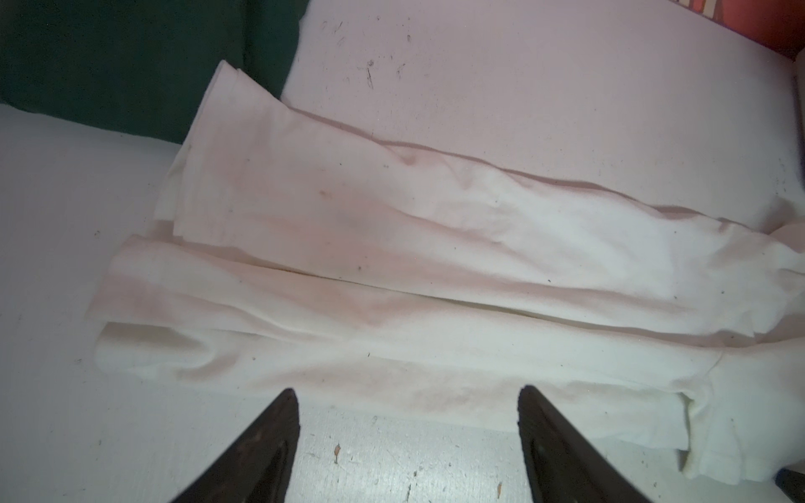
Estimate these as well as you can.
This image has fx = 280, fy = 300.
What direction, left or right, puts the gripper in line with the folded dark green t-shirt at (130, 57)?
left
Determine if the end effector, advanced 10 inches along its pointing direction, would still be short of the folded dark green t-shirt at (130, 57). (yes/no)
no
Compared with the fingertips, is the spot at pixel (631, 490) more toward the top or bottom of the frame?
bottom
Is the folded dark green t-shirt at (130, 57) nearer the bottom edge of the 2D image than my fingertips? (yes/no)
no
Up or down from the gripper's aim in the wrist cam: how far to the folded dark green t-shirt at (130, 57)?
up: 4.2 inches
